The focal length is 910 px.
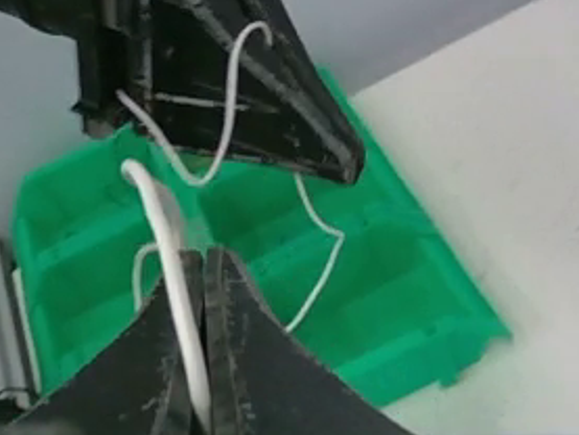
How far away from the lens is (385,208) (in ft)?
2.351

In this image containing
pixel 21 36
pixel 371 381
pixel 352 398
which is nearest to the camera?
pixel 352 398

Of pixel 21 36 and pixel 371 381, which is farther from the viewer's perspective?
pixel 21 36

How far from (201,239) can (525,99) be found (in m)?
0.326

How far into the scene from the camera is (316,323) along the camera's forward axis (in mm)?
755

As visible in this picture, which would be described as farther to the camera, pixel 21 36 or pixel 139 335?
pixel 21 36

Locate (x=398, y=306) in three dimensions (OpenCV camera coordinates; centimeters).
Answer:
(8.5, 7.0, 74.1)

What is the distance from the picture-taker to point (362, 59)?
954mm

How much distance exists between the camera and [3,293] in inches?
34.94

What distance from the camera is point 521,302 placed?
713 millimetres

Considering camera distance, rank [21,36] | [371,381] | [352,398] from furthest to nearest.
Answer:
1. [21,36]
2. [371,381]
3. [352,398]

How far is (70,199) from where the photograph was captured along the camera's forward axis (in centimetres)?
89.1

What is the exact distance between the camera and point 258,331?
0.104 meters

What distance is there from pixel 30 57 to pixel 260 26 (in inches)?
22.43

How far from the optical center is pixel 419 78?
89.1 cm

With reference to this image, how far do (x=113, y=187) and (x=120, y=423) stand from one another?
2.737ft

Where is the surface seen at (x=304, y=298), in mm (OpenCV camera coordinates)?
(10, 64, 743)

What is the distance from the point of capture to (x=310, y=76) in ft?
1.053

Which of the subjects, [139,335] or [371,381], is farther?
[371,381]

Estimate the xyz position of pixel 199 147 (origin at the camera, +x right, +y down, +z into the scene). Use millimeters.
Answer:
(-34, -26, 332)

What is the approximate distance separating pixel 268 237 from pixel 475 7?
13.97 inches

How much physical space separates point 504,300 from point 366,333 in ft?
0.360
